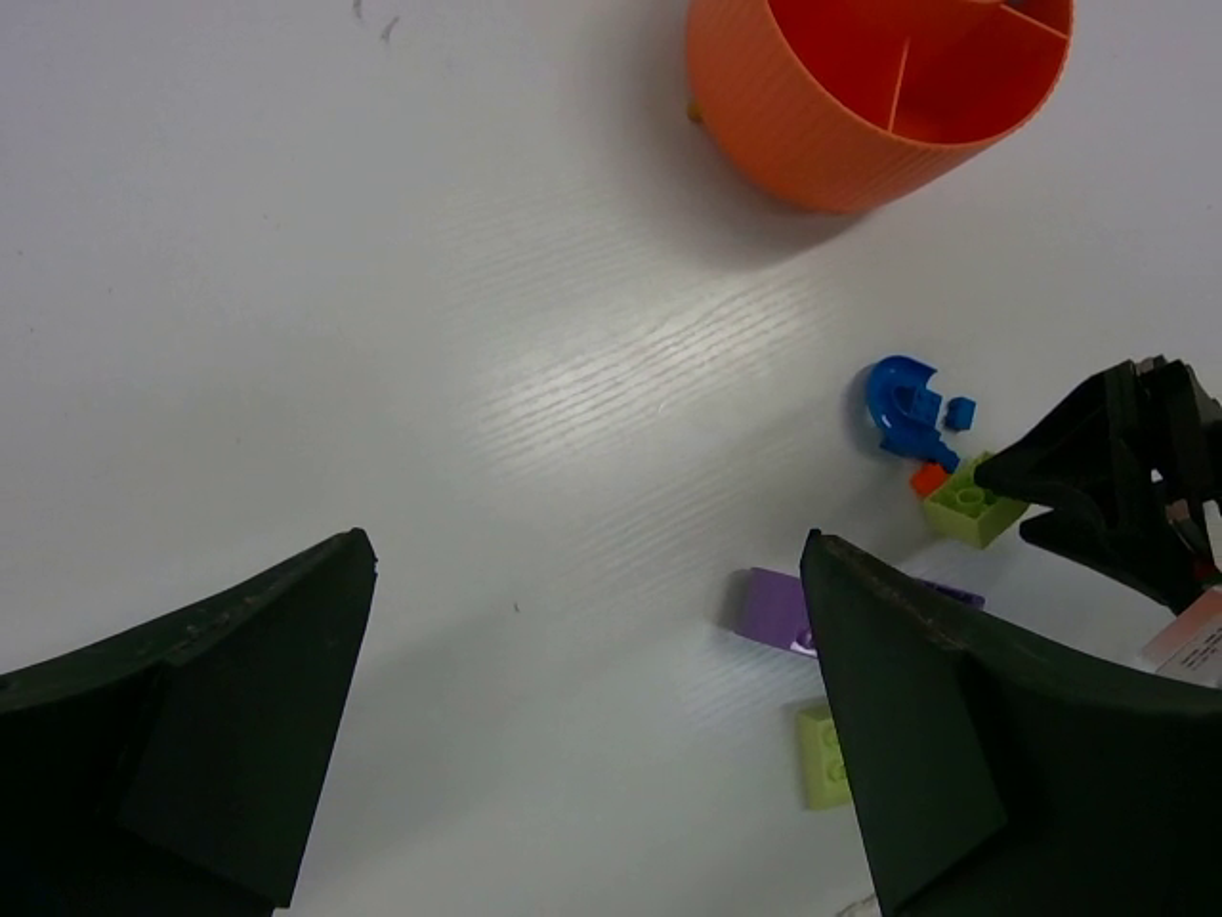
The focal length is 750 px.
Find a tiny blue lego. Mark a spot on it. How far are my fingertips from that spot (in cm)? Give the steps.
Where the fingertips would meet: at (584, 552), depth ~ 14.9 cm
Tiny blue lego: at (902, 402), depth ~ 37.5 cm
Forward = object depth - fingertip depth = 37.5 - 14.9 = 22.6 cm
Right of the fingertips ~ 14.9 cm
Down from the fingertips ~ -4.7 cm
Total distance = sqrt(forward**2 + right**2 + down**2) = sqrt(22.6**2 + 14.9**2 + (-4.7)**2) = 27.5 cm
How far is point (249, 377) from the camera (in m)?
0.303
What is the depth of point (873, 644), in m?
0.110
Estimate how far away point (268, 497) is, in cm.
30.2
